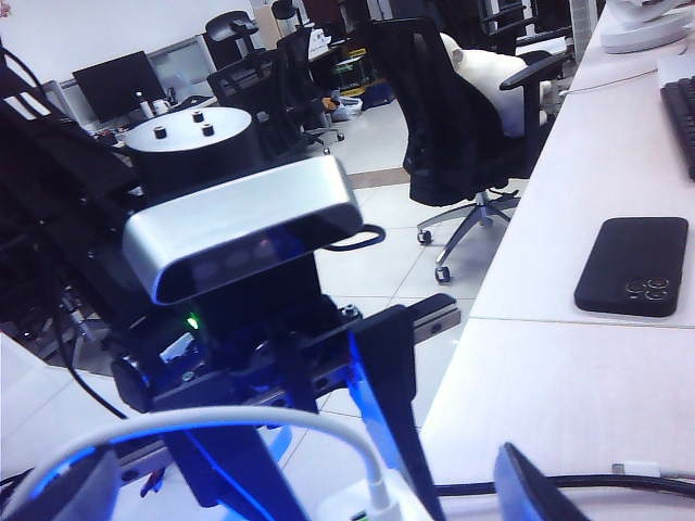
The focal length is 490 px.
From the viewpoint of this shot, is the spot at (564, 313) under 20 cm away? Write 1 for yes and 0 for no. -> 0
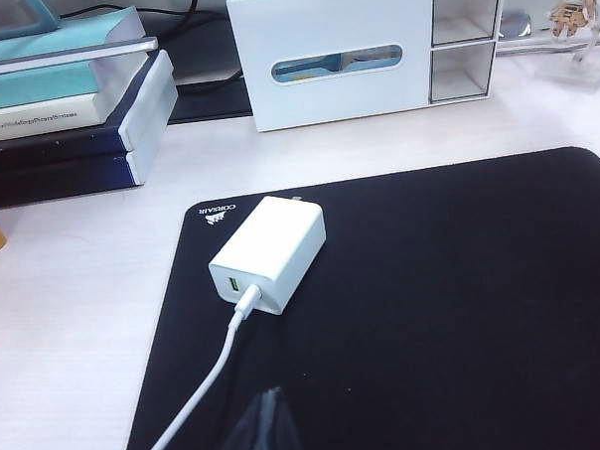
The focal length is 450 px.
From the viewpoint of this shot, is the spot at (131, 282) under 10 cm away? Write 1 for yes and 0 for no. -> 0
